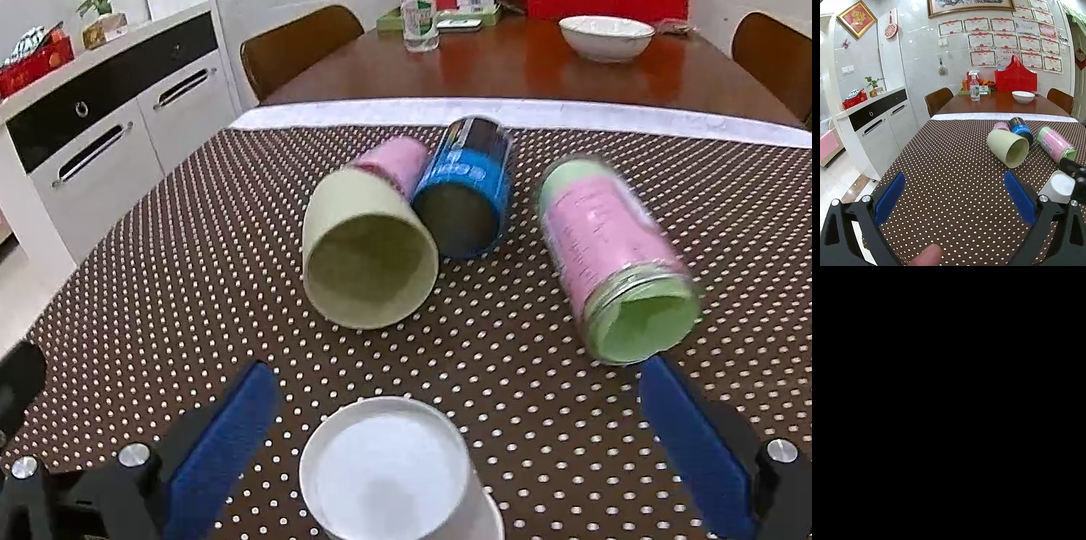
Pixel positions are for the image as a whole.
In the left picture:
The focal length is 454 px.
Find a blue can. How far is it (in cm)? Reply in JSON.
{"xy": [467, 204], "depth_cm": 30.1}
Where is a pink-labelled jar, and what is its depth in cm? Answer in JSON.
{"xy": [613, 260], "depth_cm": 22.3}
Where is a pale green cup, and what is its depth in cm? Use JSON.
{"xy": [368, 260], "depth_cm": 30.4}
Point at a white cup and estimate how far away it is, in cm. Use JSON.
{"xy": [401, 500], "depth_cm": 11.2}
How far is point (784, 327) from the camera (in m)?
0.240
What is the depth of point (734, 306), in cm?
26.3
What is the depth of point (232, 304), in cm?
30.3
